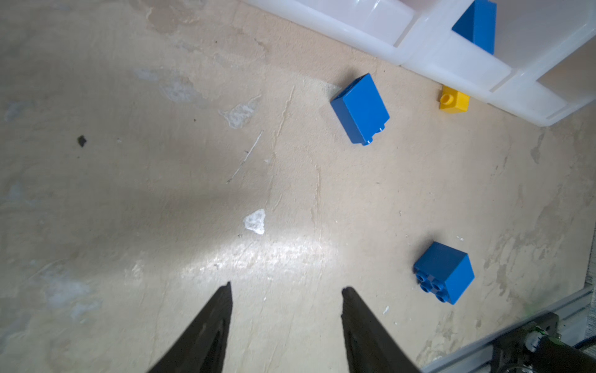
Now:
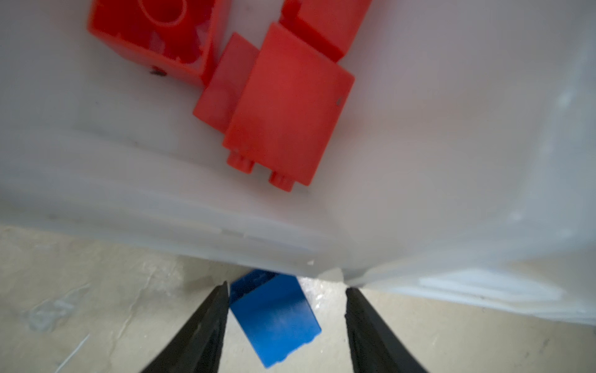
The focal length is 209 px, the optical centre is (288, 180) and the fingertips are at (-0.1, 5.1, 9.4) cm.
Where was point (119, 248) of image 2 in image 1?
[274, 72]
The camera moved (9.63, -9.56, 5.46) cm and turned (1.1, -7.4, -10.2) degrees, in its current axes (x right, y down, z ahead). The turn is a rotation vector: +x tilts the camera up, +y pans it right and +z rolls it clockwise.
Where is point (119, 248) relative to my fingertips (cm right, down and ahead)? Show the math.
In image 1: (274, 72)
Lens distortion: small
Without the rotation = (274, 72) rotated by (-1.1, 7.4, 10.2) degrees = (320, 78)
Parallax in x = 320 − 119 = 201 px
Pixels from centre = 320 − 288 = 32 px
Depth = (focal length × move right − pixels from centre × move ahead) / parallax = (209 × 9.63 − 32 × 5.46) / 201 = (2012.67 − 174.72) / 201 = 1837.95 / 201 = 9.1 cm
Right of the camera ≈ -7.4 cm
Down from the camera ≈ 2.8 cm
Offset = (right, down, depth) − fingertips = (-7.4, 2.8, 9.1) − (-0.1, 5.1, 9.4) = (-7.3, -2.3, -0.3) cm
Would closing now pinch that exact spot? no
